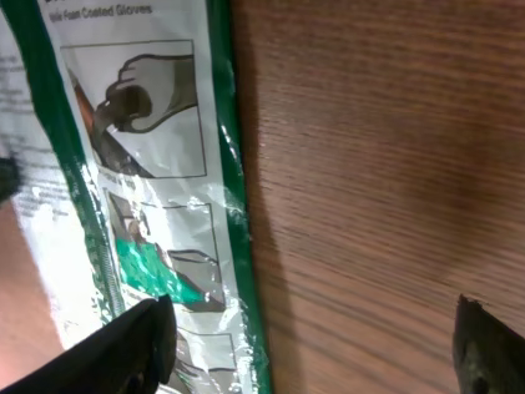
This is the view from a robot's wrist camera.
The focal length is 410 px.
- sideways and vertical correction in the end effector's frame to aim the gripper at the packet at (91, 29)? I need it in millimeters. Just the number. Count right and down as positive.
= (-62, -61)
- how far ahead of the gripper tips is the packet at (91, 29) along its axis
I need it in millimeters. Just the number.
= 52
